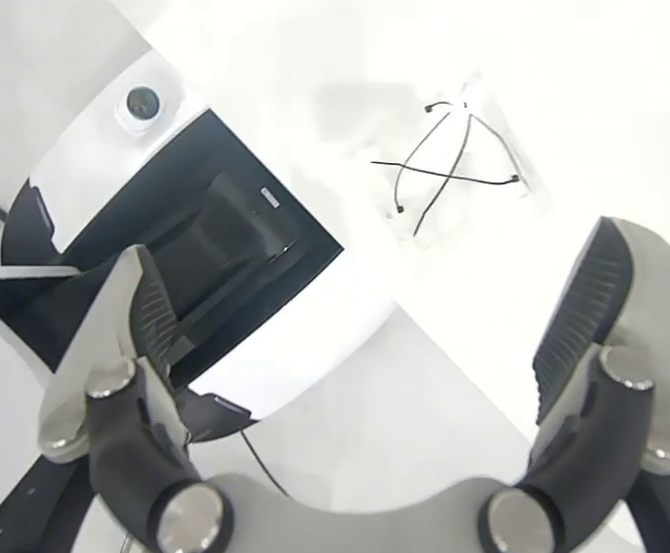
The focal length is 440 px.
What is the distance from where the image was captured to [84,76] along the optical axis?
1010 mm

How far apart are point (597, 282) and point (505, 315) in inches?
9.07

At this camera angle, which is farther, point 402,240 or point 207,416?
point 207,416

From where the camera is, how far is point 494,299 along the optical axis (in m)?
0.306

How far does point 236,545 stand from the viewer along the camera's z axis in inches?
2.44

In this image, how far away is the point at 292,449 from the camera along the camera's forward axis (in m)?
1.297

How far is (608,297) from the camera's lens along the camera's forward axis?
8.6 cm

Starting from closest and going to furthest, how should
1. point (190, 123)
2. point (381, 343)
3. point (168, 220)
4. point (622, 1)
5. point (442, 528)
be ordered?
point (442, 528)
point (622, 1)
point (190, 123)
point (168, 220)
point (381, 343)

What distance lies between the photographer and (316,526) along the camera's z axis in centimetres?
6.3

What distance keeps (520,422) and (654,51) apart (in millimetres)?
268

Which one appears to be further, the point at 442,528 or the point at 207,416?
the point at 207,416

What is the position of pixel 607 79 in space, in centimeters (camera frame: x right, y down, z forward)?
(16.7, -12.1, 23.9)

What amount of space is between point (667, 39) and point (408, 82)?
15.2cm

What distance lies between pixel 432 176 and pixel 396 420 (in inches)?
39.54

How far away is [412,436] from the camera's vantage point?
3.905ft

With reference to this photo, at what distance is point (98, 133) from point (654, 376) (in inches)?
30.38

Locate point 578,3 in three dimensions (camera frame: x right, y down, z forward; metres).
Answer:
(0.145, -0.162, 0.227)

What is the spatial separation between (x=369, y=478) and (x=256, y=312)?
778 millimetres

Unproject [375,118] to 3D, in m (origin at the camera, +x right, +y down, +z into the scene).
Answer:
(0.028, -0.107, 0.277)

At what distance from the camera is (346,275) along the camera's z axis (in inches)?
26.66

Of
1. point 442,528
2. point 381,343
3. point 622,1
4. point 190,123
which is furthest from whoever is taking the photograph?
point 381,343

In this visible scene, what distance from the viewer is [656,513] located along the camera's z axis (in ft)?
0.251

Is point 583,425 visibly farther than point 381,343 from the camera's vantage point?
No
